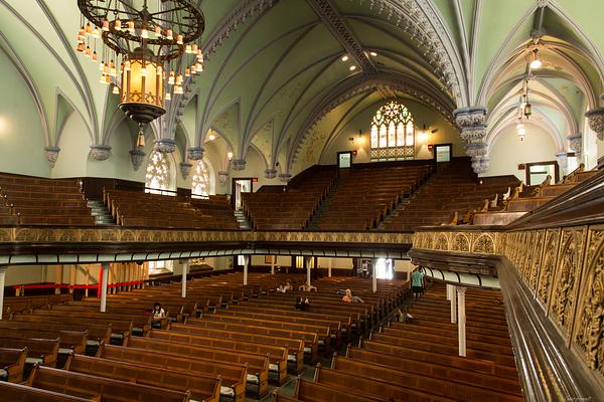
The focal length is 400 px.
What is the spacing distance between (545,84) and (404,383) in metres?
18.0

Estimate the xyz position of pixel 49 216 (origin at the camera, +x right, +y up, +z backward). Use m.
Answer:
(-8.44, -0.52, -13.53)

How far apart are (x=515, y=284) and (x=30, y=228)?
13.0 m

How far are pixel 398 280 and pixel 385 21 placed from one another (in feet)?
45.8

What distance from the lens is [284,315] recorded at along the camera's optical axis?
502 inches

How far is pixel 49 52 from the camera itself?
54.8 feet

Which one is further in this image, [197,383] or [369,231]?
[369,231]

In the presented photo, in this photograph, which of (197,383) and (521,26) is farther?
(521,26)

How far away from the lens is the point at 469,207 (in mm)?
18375

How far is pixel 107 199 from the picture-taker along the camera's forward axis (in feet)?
55.2

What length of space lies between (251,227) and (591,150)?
17389 millimetres

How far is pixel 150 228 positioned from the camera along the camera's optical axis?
14500 mm

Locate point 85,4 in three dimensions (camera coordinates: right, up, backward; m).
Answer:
(-4.51, 4.09, -8.40)

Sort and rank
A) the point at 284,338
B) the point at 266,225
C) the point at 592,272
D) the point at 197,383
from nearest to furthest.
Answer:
1. the point at 592,272
2. the point at 197,383
3. the point at 284,338
4. the point at 266,225

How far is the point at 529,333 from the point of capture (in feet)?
6.79

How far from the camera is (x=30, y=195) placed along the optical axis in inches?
586

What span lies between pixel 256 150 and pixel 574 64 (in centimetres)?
1892

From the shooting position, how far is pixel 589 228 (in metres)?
1.36

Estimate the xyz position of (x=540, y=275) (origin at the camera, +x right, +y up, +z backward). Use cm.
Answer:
(148, -46, -251)

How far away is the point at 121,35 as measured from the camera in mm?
9188

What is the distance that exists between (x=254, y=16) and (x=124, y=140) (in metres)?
8.49

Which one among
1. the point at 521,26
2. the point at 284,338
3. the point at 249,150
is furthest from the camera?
the point at 249,150

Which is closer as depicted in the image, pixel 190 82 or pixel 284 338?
pixel 284 338
